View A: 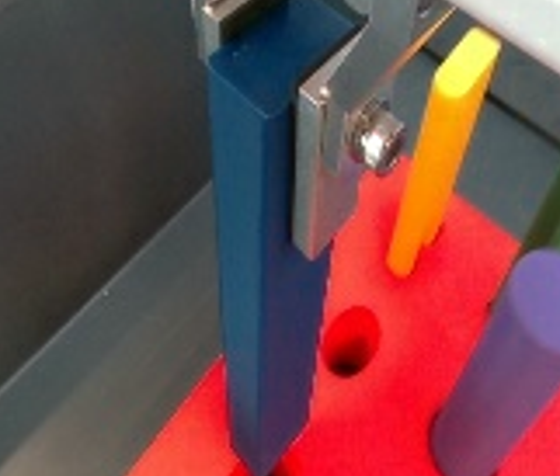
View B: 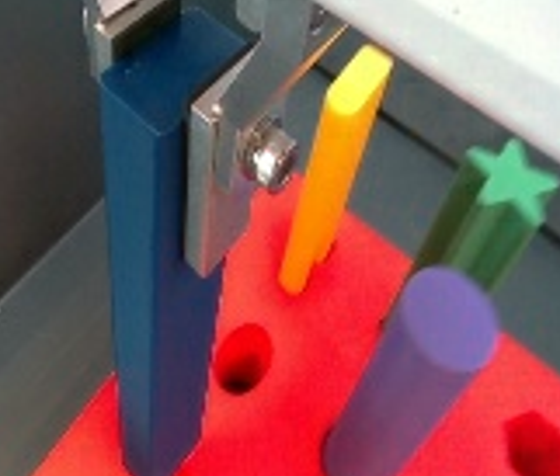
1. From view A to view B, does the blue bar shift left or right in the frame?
Left
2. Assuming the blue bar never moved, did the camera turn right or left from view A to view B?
Right
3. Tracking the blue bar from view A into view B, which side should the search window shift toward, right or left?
Left
